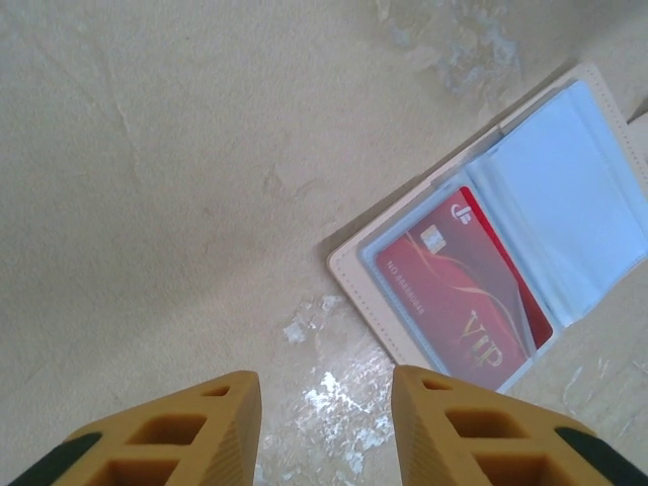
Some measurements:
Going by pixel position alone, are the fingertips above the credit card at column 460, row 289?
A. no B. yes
A.
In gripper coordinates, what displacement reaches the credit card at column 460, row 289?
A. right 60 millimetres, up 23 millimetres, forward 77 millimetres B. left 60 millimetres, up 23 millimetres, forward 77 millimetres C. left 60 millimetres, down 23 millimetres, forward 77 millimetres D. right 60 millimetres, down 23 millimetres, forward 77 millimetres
D.
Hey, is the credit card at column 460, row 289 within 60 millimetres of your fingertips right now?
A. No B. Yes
A.
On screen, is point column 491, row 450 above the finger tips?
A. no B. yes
A.
